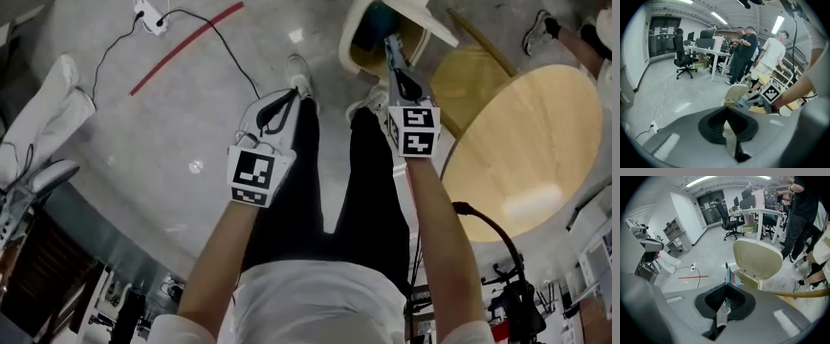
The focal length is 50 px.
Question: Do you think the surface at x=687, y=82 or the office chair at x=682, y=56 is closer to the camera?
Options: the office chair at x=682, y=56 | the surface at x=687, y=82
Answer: the office chair at x=682, y=56

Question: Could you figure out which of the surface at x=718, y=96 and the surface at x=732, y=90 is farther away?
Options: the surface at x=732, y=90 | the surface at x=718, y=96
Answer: the surface at x=718, y=96

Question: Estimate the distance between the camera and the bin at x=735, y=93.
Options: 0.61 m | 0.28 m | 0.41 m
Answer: 0.41 m

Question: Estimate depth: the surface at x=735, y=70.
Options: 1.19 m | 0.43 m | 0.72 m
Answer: 1.19 m

